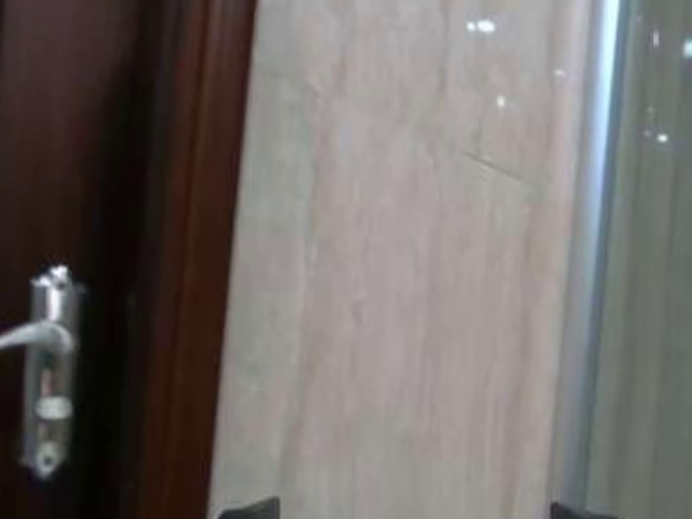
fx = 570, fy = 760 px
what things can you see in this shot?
there's a dark brown door with a metal handle, its reddish-brown frame, a beige stone-look wall, a shiny metal strip, a greyish glossy panel and the dark tips of the gripper at the bottom.
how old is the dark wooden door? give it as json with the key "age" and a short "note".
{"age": null, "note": "can't tell the door's age from a photo"}
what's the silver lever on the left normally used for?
it's normally used to open and close the door.
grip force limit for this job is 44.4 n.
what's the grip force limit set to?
the grip force limit is 44.4 n.
The spot at (542, 186) to the spot at (664, 363), how far? Use millimeters. No need to be exact. Use a full sentence.
The 3D distance between the spot at (542, 186) and the spot at (664, 363) comes to 239 mm.
